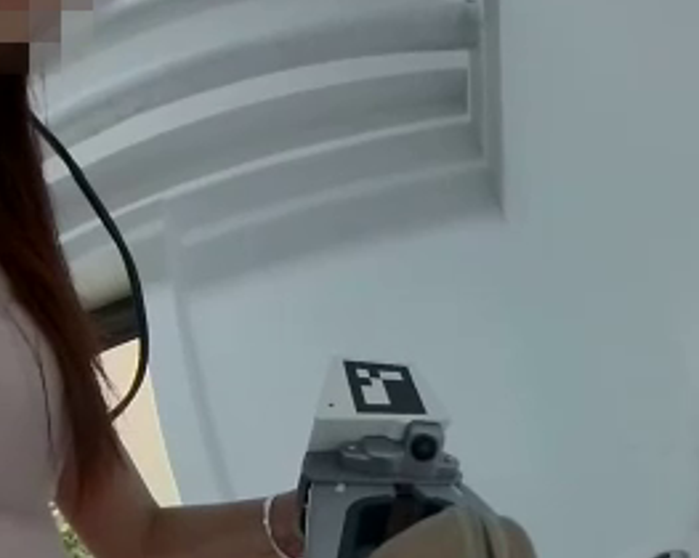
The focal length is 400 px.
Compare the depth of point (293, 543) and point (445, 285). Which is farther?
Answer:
Point (445, 285).
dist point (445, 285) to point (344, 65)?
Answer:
697 millimetres.
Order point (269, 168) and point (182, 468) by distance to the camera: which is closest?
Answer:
Point (182, 468).
